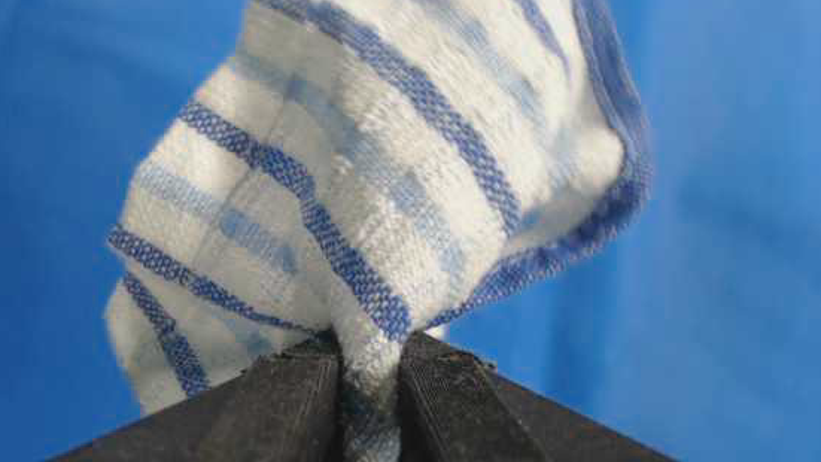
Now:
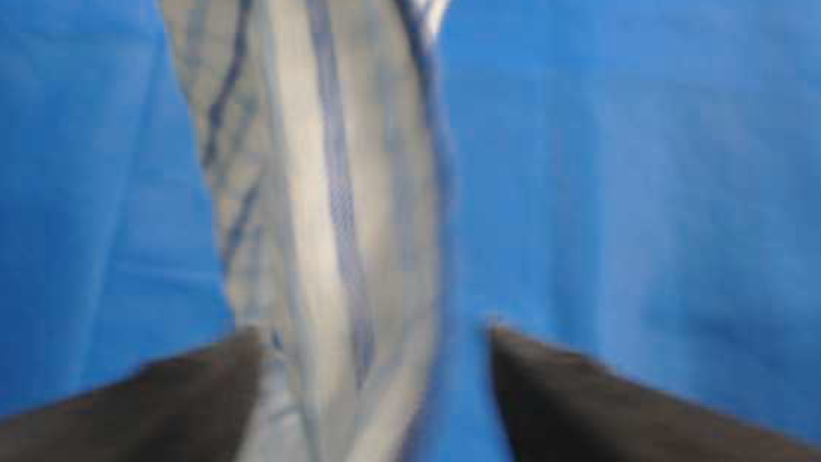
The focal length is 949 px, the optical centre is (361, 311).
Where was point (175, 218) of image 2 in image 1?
out of view
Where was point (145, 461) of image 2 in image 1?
on the gripper
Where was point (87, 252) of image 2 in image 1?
[13, 16]
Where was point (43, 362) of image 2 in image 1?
out of view
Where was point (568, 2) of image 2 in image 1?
out of view
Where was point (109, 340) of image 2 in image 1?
[27, 128]
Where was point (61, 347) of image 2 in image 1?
out of view
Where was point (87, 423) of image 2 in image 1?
on the gripper
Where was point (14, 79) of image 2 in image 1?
out of view
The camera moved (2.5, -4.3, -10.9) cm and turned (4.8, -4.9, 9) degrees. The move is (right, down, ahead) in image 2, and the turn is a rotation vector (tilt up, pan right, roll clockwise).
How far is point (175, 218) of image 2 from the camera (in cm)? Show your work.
Same point in image 1: out of view, so can't triangulate
Depth ≈ 60.9 cm
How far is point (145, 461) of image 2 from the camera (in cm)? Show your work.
Same point in image 1: it moves with the camera, so can't triangulate
Depth ≈ 10.6 cm
